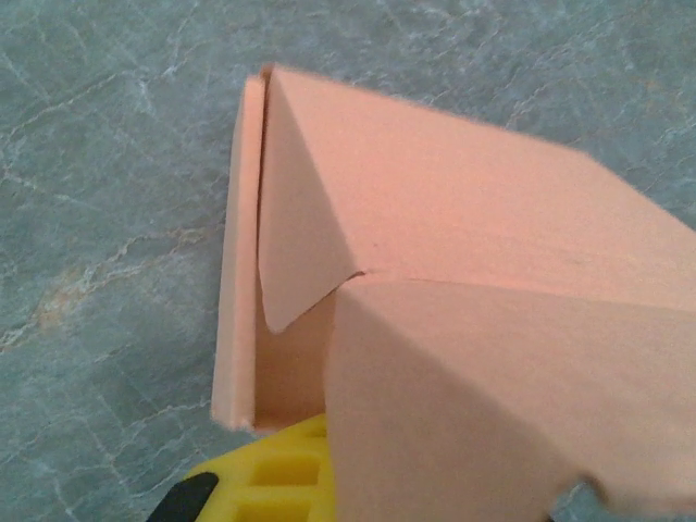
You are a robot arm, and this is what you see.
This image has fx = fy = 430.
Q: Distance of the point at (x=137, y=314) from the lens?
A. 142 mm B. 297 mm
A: A
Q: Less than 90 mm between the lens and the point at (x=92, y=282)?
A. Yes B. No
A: B
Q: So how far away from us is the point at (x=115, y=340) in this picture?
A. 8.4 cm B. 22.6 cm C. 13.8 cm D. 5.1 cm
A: C
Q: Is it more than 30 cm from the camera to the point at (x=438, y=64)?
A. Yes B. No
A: B
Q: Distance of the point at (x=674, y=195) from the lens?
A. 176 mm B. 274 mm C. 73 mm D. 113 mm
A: B
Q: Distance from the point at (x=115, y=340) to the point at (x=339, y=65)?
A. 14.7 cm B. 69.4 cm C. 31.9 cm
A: A
